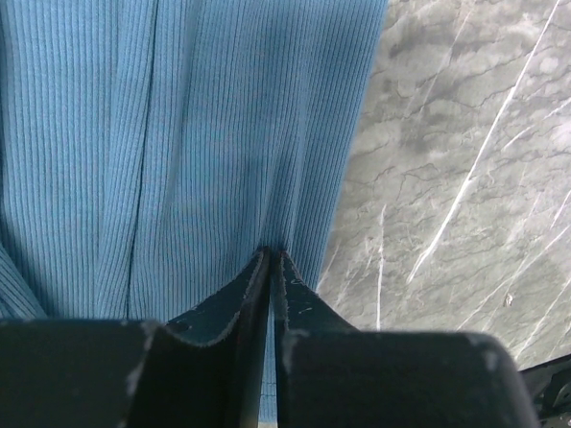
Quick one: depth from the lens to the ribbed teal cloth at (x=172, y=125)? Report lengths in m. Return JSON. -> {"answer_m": 0.119}
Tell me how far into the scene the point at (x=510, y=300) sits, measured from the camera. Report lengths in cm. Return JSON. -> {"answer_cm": 22.4}
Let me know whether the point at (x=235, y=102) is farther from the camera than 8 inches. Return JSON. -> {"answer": false}
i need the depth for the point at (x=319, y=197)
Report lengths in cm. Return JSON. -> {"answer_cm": 14.8}
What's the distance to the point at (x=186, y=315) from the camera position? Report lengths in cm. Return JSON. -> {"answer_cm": 8.3}
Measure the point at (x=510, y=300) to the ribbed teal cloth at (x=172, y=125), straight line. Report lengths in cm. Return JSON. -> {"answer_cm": 21.7}
